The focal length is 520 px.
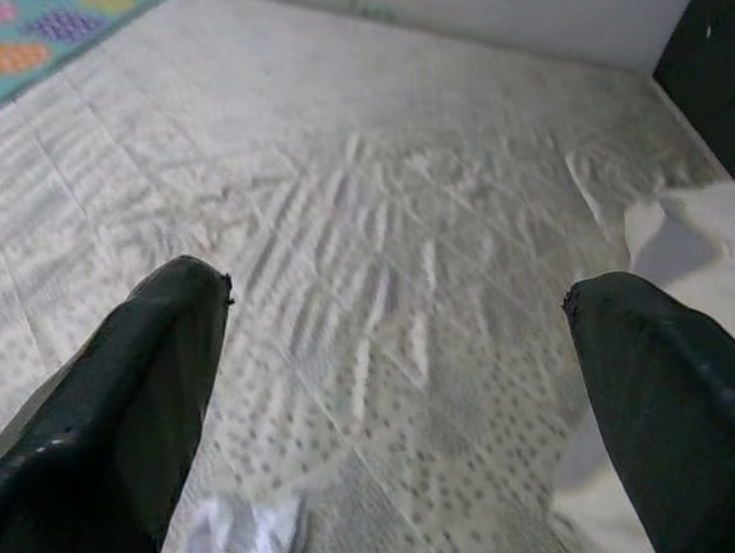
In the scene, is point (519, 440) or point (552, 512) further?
point (519, 440)

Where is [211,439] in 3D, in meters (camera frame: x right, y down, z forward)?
(-0.132, 0.137, 0.442)

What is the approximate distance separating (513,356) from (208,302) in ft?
1.691

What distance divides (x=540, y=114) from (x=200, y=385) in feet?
3.471

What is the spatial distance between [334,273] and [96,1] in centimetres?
91.4

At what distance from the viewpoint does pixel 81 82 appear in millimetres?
842

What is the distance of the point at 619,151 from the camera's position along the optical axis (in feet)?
3.150

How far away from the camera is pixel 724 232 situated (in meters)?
0.558

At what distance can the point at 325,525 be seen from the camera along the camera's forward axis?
0.408 meters

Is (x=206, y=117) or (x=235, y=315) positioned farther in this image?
(x=206, y=117)

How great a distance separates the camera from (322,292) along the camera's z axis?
23.09 inches

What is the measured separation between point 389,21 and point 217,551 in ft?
4.074

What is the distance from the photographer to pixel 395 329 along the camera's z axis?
565 mm

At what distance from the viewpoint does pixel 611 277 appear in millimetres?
97

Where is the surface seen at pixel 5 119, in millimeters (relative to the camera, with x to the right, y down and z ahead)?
(-519, -225, 736)

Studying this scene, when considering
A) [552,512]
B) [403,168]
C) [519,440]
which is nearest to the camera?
[552,512]

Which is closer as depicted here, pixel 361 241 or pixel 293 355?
pixel 293 355

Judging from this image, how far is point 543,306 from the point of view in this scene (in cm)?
63.1

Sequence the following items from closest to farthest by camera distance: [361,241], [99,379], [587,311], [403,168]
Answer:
[99,379] < [587,311] < [361,241] < [403,168]

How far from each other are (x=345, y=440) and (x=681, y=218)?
18.48 inches

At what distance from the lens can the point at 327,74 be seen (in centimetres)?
100.4

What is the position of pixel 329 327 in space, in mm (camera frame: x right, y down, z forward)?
(-41, 53, 550)

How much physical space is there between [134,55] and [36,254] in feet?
1.764
